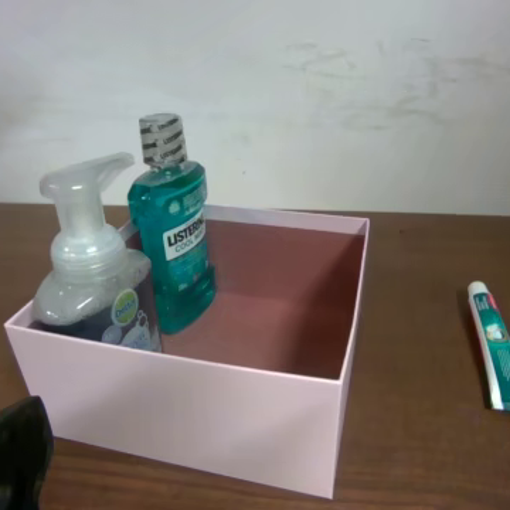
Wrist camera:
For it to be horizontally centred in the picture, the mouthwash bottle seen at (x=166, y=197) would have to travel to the right.
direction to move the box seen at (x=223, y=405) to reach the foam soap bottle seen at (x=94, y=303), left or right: left
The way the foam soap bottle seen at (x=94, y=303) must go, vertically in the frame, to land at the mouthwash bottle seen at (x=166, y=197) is up.
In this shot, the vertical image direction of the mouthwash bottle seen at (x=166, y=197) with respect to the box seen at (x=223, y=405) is up.
